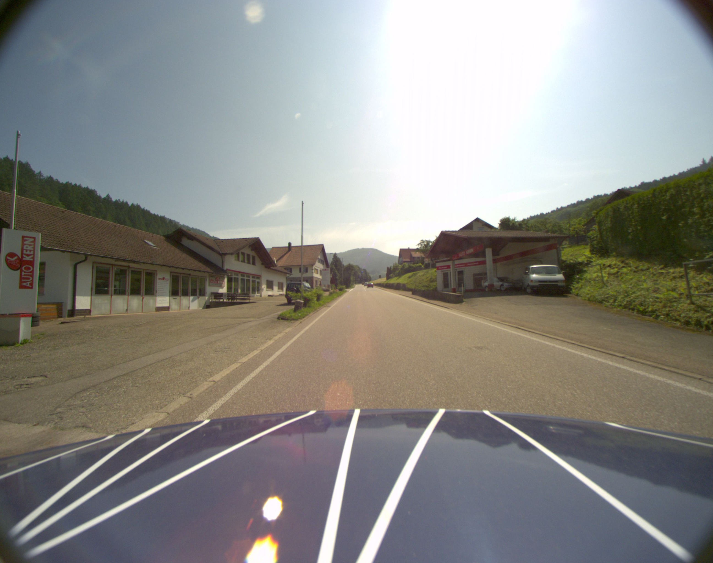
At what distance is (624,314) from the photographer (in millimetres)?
9856

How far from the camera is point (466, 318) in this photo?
10.6m

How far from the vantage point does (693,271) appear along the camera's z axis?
29.0 ft

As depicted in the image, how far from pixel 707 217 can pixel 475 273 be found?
21.9m

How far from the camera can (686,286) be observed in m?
7.54

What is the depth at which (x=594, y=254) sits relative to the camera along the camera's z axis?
19.7 m

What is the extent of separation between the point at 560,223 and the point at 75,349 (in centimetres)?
7046

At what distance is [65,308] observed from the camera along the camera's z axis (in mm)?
13211

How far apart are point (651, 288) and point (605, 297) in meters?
2.02

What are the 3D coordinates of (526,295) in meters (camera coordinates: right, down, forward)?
(11.09, 0.74, 16.52)

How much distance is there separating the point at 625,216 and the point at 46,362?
2406 centimetres

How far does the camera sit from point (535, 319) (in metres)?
9.33

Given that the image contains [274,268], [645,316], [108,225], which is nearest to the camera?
[645,316]

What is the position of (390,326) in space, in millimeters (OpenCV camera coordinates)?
(1215, 1570, 9382)

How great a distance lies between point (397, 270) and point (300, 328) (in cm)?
5409

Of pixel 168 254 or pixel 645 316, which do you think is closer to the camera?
pixel 645 316

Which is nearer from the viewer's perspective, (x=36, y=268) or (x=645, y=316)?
(x=36, y=268)

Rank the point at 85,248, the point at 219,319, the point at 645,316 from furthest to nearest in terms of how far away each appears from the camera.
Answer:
the point at 85,248, the point at 219,319, the point at 645,316

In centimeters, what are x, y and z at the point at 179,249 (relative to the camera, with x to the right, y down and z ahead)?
(-1789, -351, 2516)

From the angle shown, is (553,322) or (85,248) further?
(85,248)

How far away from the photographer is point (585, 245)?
23603 mm

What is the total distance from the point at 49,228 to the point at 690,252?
29.6 metres

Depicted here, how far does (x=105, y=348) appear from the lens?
718cm
